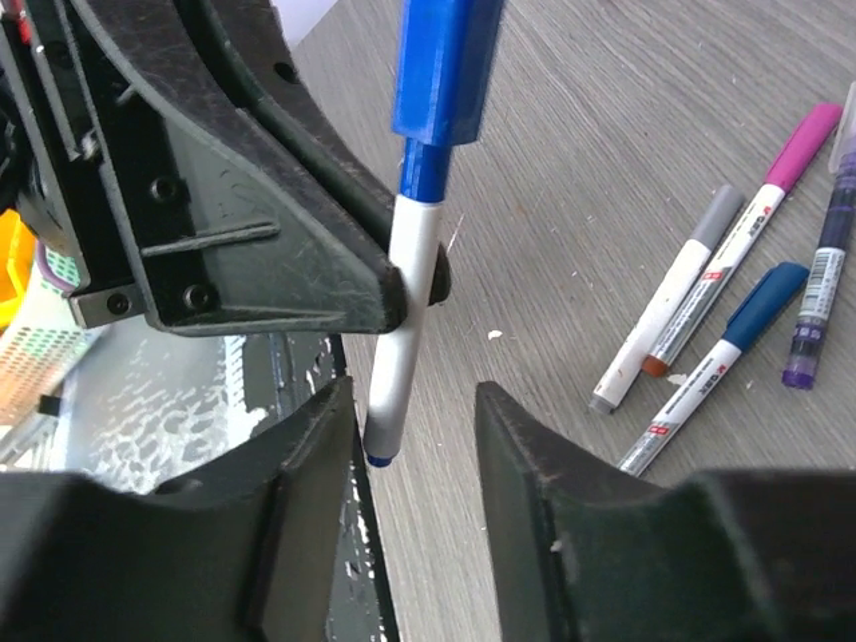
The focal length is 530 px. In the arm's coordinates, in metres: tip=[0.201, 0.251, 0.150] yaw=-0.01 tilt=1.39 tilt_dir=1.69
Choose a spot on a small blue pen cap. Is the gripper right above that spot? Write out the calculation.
Small blue pen cap: pixel (447, 34)
Where the gripper would land: (413, 389)
Offset right in the picture ≈ 0.058 m
Offset up in the picture ≈ 0.025 m
Picture right, in the arm's axes = (cos(yaw), sin(yaw)) = (cos(-0.01), sin(-0.01)) = (1.000, -0.010)
Picture up, in the arm's axes = (-sin(yaw), cos(yaw)) = (0.010, 1.000)
Move = offset right × picture right + offset up × picture up = 0.058 × (1.000, -0.010) + 0.025 × (0.010, 1.000) = (0.058, 0.024) m
New position = tip + move = (0.201, 0.251) + (0.058, 0.024) = (0.259, 0.275) m
Length of the move = √(0.058² + 0.024²) = 0.063 m
Lined up (within 0.02 m)? 0.063 ≥ 0.02, so no
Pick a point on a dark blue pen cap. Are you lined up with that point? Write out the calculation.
Dark blue pen cap: pixel (783, 281)
Where the gripper would land: (413, 389)
Offset right in the picture ≈ 0.099 m
Offset up in the picture ≈ 0.063 m
Picture right, in the arm's axes = (cos(yaw), sin(yaw)) = (cos(-0.01), sin(-0.01)) = (1.000, -0.010)
Picture up, in the arm's axes = (-sin(yaw), cos(yaw)) = (0.010, 1.000)
Move = offset right × picture right + offset up × picture up = 0.099 × (1.000, -0.010) + 0.063 × (0.010, 1.000) = (0.100, 0.062) m
New position = tip + move = (0.201, 0.251) + (0.100, 0.062) = (0.301, 0.313) m
Length of the move = √(0.100² + 0.062²) = 0.118 m
Lined up (within 0.02 m)? 0.118 ≥ 0.02, so no
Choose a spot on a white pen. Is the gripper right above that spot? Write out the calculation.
White pen: pixel (726, 203)
Where the gripper would land: (413, 389)
Offset right in the picture ≈ 0.090 m
Offset up in the picture ≈ 0.112 m
Picture right, in the arm's axes = (cos(yaw), sin(yaw)) = (cos(-0.01), sin(-0.01)) = (1.000, -0.010)
Picture up, in the arm's axes = (-sin(yaw), cos(yaw)) = (0.010, 1.000)
Move = offset right × picture right + offset up × picture up = 0.090 × (1.000, -0.010) + 0.112 × (0.010, 1.000) = (0.091, 0.111) m
New position = tip + move = (0.201, 0.251) + (0.091, 0.111) = (0.292, 0.362) m
Length of the move = √(0.091² + 0.111²) = 0.144 m
Lined up (within 0.02 m)? 0.144 ≥ 0.02, so no
